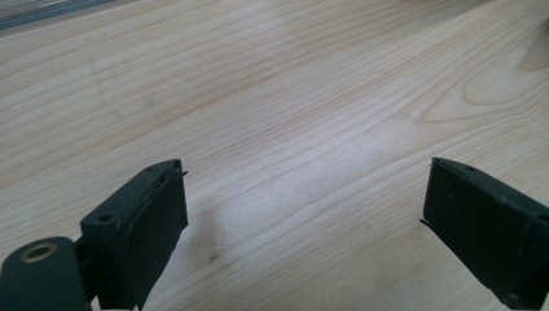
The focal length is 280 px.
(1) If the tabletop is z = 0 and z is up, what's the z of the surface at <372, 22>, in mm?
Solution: Around 0 mm
